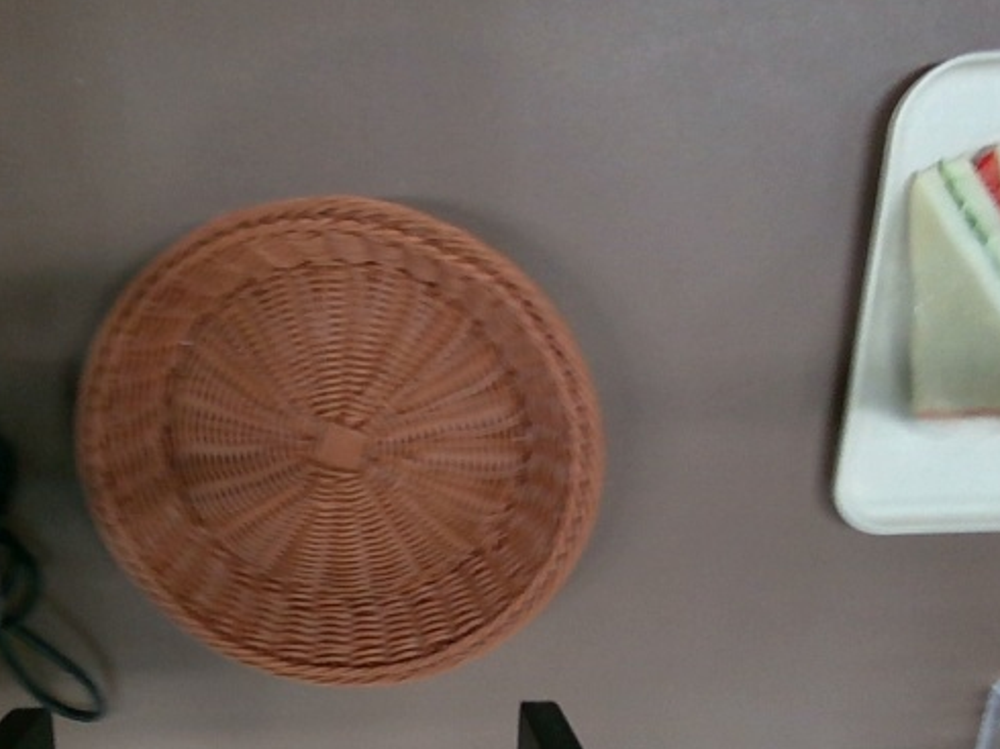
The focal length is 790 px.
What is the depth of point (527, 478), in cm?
47.7
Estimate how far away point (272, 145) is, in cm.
43.0
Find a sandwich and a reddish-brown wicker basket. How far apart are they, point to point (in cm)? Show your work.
Sandwich: at (966, 296), depth ≈ 40.5 cm
Reddish-brown wicker basket: at (339, 439), depth ≈ 48.1 cm
Difference in the image plane ≈ 33.5 cm
Depth difference = 48.1 - 40.5 = 7.6 cm
Straight-line distance = √(difference in the image plane² + depth difference²) = √(33.5² + 7.6²) = 34.4 cm
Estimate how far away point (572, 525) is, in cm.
44.6
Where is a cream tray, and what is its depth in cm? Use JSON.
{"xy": [935, 480], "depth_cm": 47.7}
